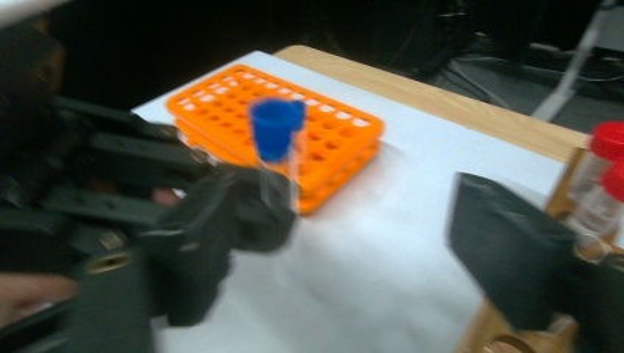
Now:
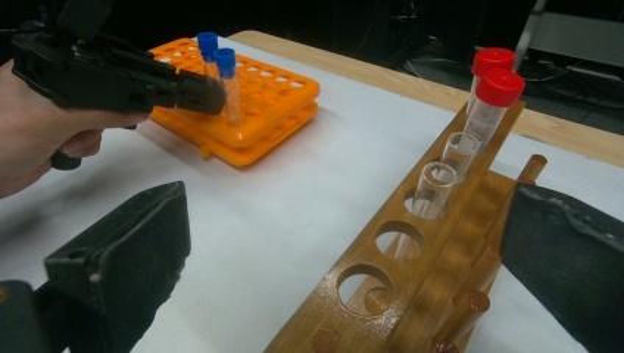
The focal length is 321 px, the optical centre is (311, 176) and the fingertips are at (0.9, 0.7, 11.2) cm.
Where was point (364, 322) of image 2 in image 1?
out of view
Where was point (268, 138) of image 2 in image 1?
[332, 183]
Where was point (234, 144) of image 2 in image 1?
[301, 194]
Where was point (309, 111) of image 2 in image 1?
[372, 149]
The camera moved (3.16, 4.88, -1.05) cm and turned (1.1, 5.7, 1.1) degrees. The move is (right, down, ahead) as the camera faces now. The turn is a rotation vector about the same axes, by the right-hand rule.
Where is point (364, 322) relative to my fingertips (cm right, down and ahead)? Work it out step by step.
Same point in image 1: out of view, so can't triangulate
Estimated depth ≈ 12.2 cm
Right of the camera = (x − centre x) × depth ÷ focal length = (364 − 311) × 12.2 ÷ 321 = 2.0 cm
Down from the camera = (y − centre y) × depth ÷ focal length = (322 − 176) × 12.2 ÷ 321 = 5.5 cm
Offset = (right, down, depth) − fingertips = (2.0, 5.5, 12.2) − (0.9, 0.7, 11.2) = (1.1, 4.8, 1.0) cm
Is that point where the fingertips would close? no
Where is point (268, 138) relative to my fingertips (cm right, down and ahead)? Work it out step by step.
Same point in image 1: (332, 183)
Lens distortion: small
Corrected for the turn = (332, 183) rotated by (-1.1, -5.7, -1.1) degrees = (300, 189)
Disparity in y = 189 − 138 = 51 px
Pixels from centre = 189 − 176 = 13 px
Depth = (focal length × move down − pixels from centre × move ahead) ÷ disparity = (321 × 4.88 − 13 × (-1.05)) ÷ 51 = (1566.48 − (-13.65)) ÷ 51 = 1580.13 ÷ 51 = 31.0 cm
Right of the camera = (x − centre x) × depth ÷ focal length = (268 − 311) × 31.0 ÷ 321 = -4.2 cm
Down from the camera = (y − centre y) × depth ÷ focal length = (138 − 176) × 31.0 ÷ 321 = -3.7 cm
Offset = (right, down, depth) − fingertips = (-4.2, -3.7, 31.0) − (0.9, 0.7, 11.2) = (-5.1, -4.4, 19.8) cm
Is that point where the fingertips would close? no
